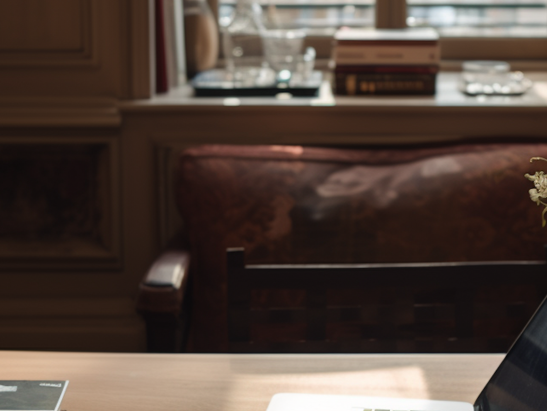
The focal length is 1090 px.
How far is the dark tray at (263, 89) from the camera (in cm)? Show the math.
Edges: (191, 82), (321, 82)
True span ≈ 32.7 cm
Span in the image = 321 − 191 = 130 px
Depth = focal length × true span ÷ span in the image = 1090 × 32.7 ÷ 130 = 274.2 cm
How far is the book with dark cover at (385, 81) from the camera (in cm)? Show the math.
Edges: (331, 81), (436, 81)
True span ≈ 26.7 cm
Span in the image = 436 − 331 = 105 px
Depth = focal length × true span ÷ span in the image = 1090 × 26.7 ÷ 105 = 277.2 cm
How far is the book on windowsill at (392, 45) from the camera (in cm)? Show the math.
Edges: (333, 47), (439, 47)
True span ≈ 27.3 cm
Span in the image = 439 − 333 = 106 px
Depth = focal length × true span ÷ span in the image = 1090 × 27.3 ÷ 106 = 280.7 cm
